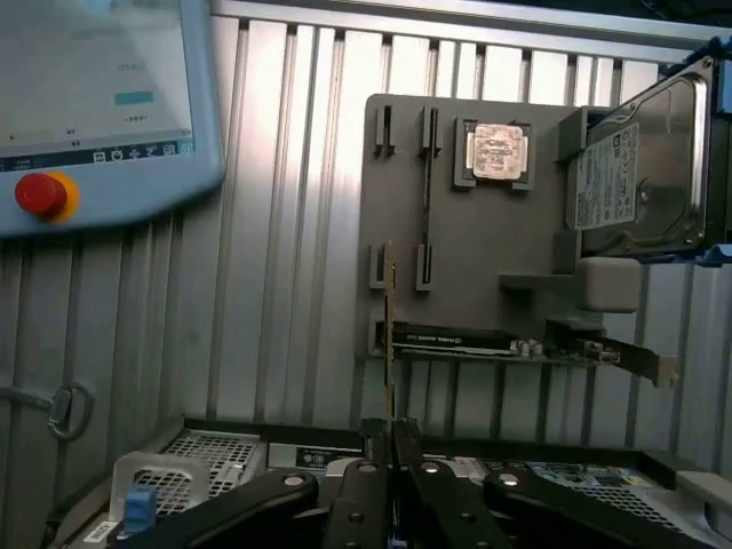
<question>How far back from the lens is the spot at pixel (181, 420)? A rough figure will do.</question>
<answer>36 cm</answer>
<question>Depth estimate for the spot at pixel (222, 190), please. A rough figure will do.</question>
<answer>37 cm</answer>
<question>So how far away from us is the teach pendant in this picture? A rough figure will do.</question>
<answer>33 cm</answer>
